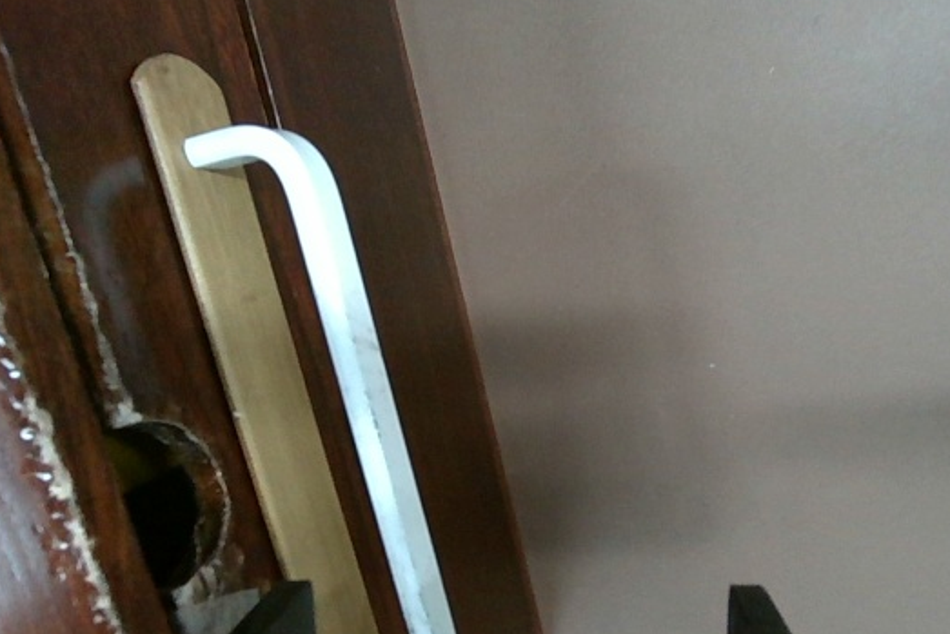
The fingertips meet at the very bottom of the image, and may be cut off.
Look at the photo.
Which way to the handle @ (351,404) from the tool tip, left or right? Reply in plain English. The answer is left.
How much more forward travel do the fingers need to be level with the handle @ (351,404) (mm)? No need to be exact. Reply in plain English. The handle @ (351,404) is 14 mm ahead.
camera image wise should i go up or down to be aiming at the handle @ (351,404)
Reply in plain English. It has to go up to point at the handle @ (351,404).
